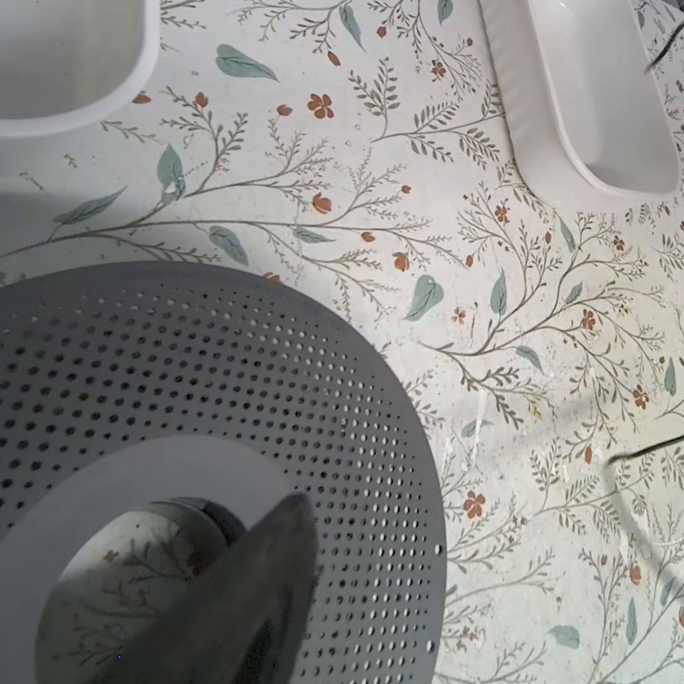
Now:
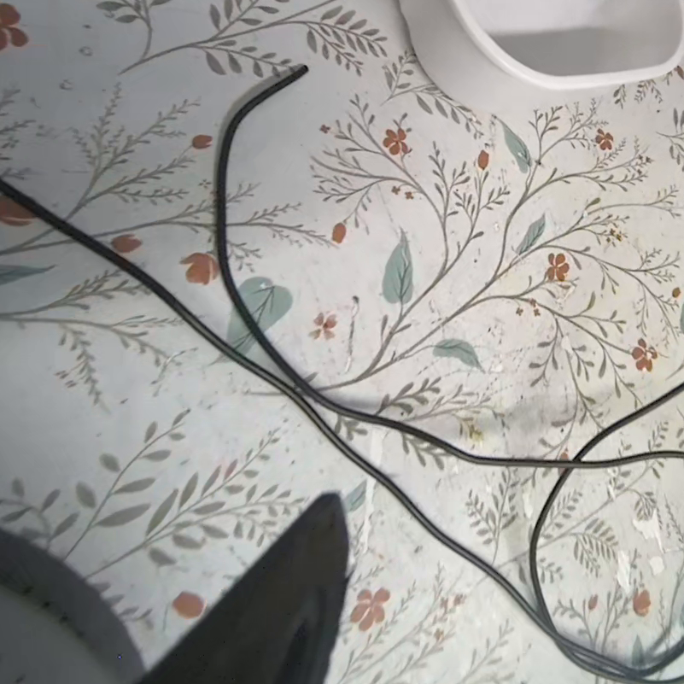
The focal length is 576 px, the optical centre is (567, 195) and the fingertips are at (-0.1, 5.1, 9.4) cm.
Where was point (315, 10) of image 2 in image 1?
[464, 127]
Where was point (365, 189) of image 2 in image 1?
[484, 238]
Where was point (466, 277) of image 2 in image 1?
[536, 309]
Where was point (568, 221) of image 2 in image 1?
[595, 291]
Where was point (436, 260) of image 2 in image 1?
[520, 293]
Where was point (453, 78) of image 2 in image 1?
[538, 180]
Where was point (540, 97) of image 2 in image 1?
[592, 200]
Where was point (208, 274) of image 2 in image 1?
[404, 266]
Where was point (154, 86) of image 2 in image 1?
[386, 152]
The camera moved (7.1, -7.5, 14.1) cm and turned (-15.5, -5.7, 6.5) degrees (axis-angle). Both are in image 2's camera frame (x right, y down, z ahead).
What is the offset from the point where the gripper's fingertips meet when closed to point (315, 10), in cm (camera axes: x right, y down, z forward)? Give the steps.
In image 1: (464, 127)
Lens distortion: small
With the camera's turn undone = (464, 127) rotated by (15.5, 5.7, -6.5) degrees = (501, -28)
Disparity in x = 501 - 315 = 186 px
Pixels from centre = 501 - 567 = -66 px
Depth = (focal length * move right - pixels from centre * move ahead) / disparity = (576 * 7.1 - (-66) * 14.1) / 186 = (4089.6 - (-930.6)) / 186 = 5020.2 / 186 = 27.0 cm
Right of the camera ~ -11.9 cm
Down from the camera ~ -8.1 cm
From the fingertips = (right, down, depth) - fingertips = (-11.9, -8.1, 27.0) - (-0.1, 5.1, 9.4) = (-11.8, -13.2, 17.6) cm
If I closed now, would that point be between the fingertips? no
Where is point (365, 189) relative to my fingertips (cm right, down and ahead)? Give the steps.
In image 1: (484, 238)
Lens distortion: small
With the camera's turn undone = (484, 238) rotated by (15.5, 5.7, -6.5) degrees = (538, 87)
Disparity in x = 538 - 365 = 173 px
Pixels from centre = 538 - 567 = -29 px
Depth = (focal length * move right - pixels from centre * move ahead) / disparity = (576 * 7.1 - (-29) * 14.1) / 173 = (4089.6 - (-408.9)) / 173 = 4498.5 / 173 = 26.0 cm
Right of the camera = (x - centre x) * depth / focal length = (365 - 567) * 26.0 / 576 = -9.1 cm
Down from the camera = (y - centre y) * depth / focal length = (189 - 195) * 26.0 / 576 = -0.3 cm
From the fingertips = (right, down, depth) - fingertips = (-9.1, -0.3, 26.0) - (-0.1, 5.1, 9.4) = (-9.0, -5.4, 16.6) cm
If I closed now, would that point be between the fingertips? no
